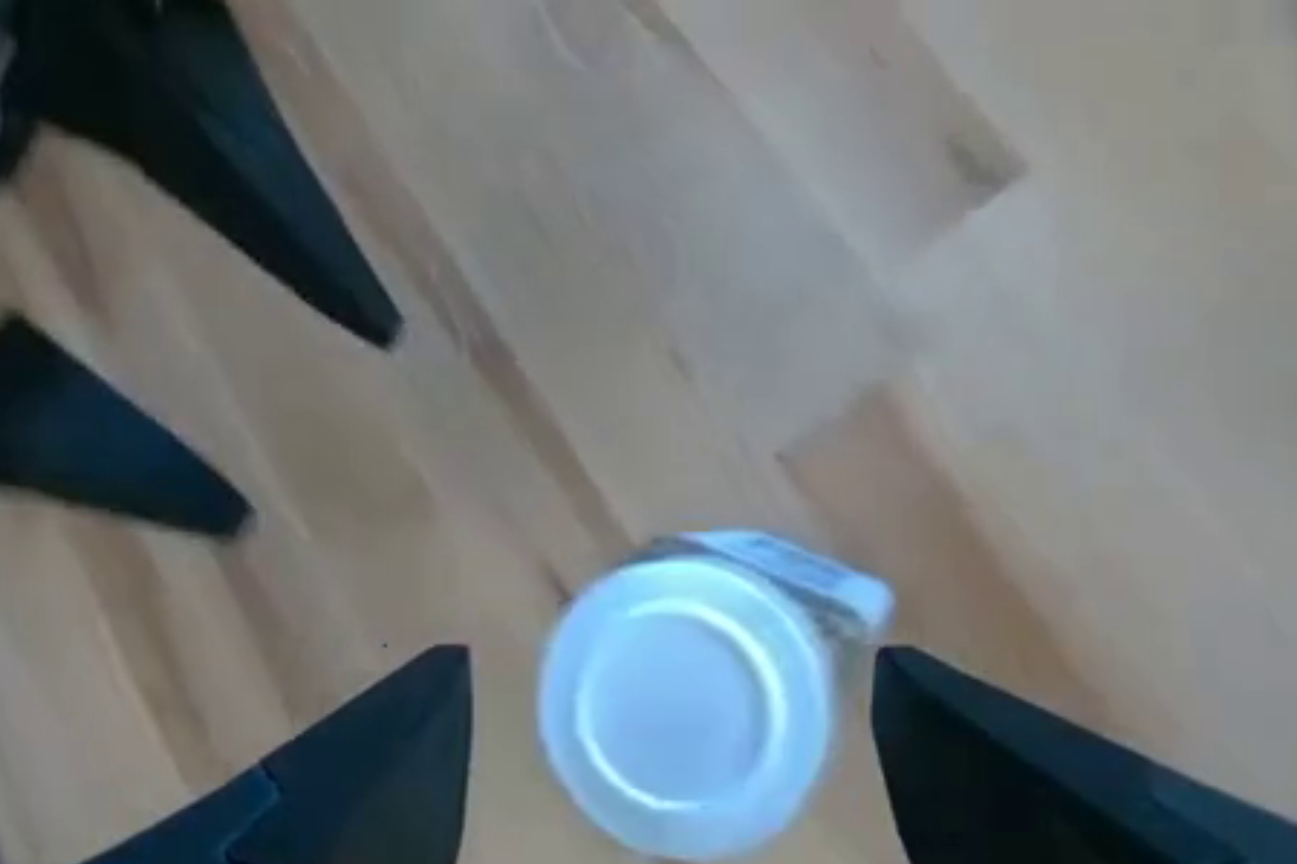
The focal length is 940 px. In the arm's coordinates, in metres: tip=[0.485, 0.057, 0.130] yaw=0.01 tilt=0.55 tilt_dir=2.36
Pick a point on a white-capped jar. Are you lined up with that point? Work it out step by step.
White-capped jar: pixel (709, 645)
Where the gripper would land: (739, 656)
Gap right in the picture ≈ -0.005 m
Gap up in the picture ≈ 0.001 m
Picture right, in the arm's axes = (cos(yaw), sin(yaw)) = (cos(0.01), sin(0.01)) = (1.000, 0.010)
Picture up, in the arm's axes = (-sin(yaw), cos(yaw)) = (-0.010, 1.000)
Move = gap right × picture right + gap up × picture up = -0.005 × (1.000, 0.010) + 0.001 × (-0.010, 1.000) = (-0.005, 0.001) m
New position = tip + move = (0.485, 0.057) + (-0.005, 0.001) = (0.480, 0.058) m
Distance to move = √((-0.005)² + 0.001²) = 0.005 m
Lined up (within 0.02 m)? 0.005 < 0.02, so yes
